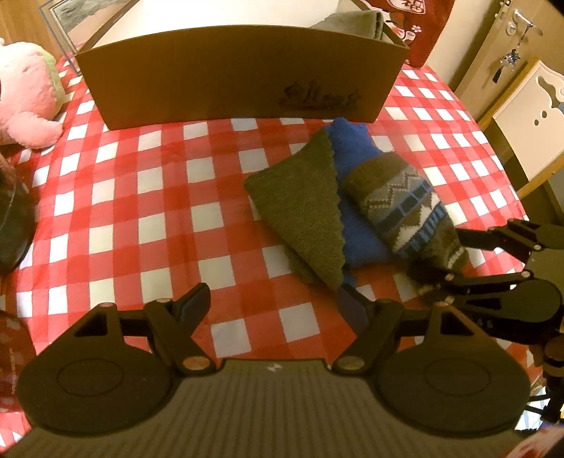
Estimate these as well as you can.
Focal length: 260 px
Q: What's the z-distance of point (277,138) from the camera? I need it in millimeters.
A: 277 mm
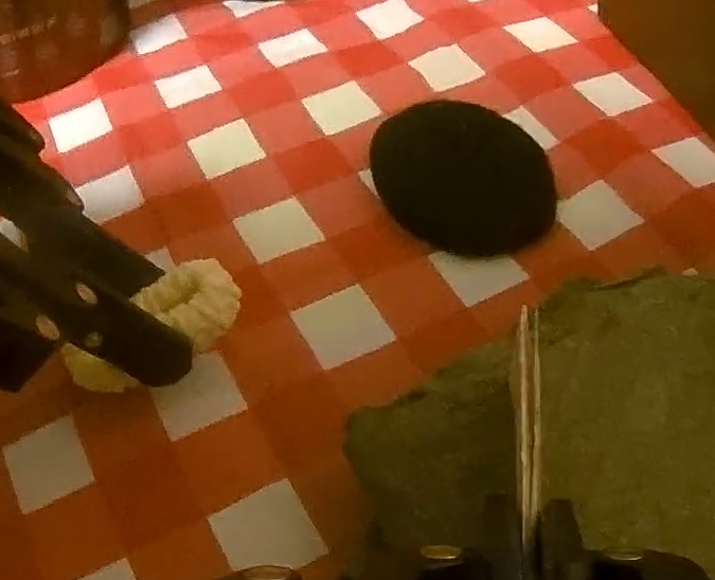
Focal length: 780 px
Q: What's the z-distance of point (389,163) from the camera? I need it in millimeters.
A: 312 mm
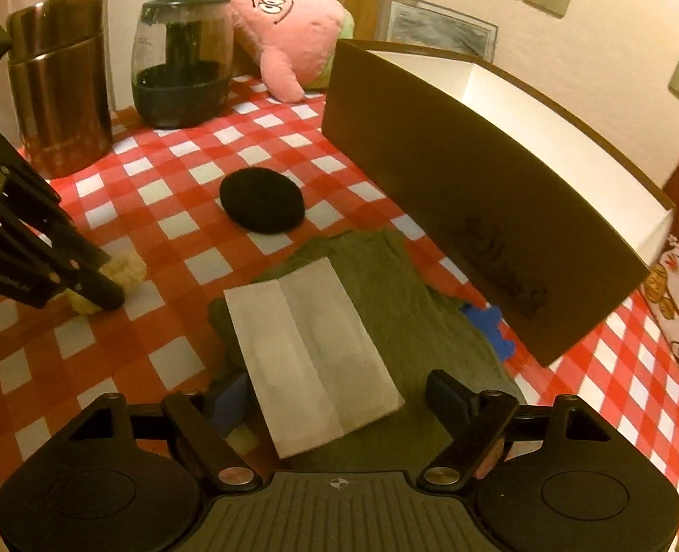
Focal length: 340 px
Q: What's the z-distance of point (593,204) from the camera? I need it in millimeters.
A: 347 mm
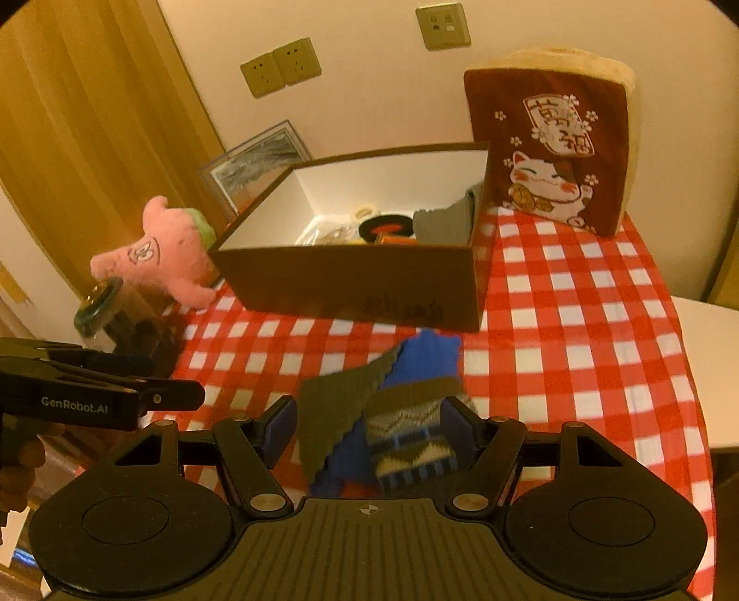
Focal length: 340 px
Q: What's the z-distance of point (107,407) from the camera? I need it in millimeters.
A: 121 mm
